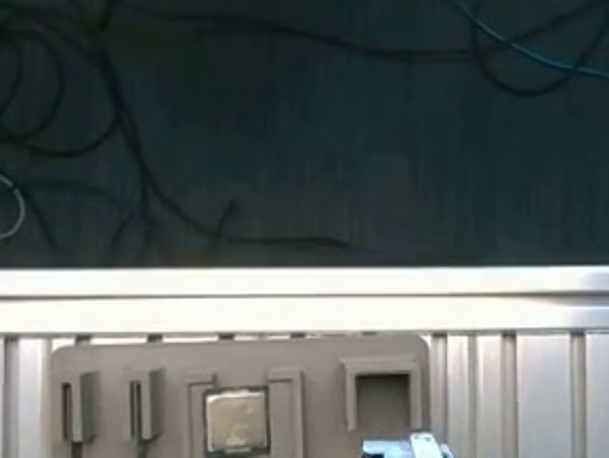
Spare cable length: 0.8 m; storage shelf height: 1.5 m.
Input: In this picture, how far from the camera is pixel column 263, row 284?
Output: I'd estimate 46.8 cm.
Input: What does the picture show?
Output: It shows a square silver chip in a grey-brown fixture on a metal surface, with dark cables lying beyond a pale rail.
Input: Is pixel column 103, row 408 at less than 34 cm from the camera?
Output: no
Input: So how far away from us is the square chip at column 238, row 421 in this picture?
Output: It's about 44.5 cm away.
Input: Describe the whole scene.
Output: A grey-brown fixture with raised holders sits on a ribbed, light metal surface, with a square silver chip resting between two of its raised parts. Behind it, a pale metal rail runs across the view, and beyond that is a dark area with loose cables. Part of a light-coloured object pokes in at the bottom edge.
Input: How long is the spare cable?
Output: The spare cable is 0.8 m long.
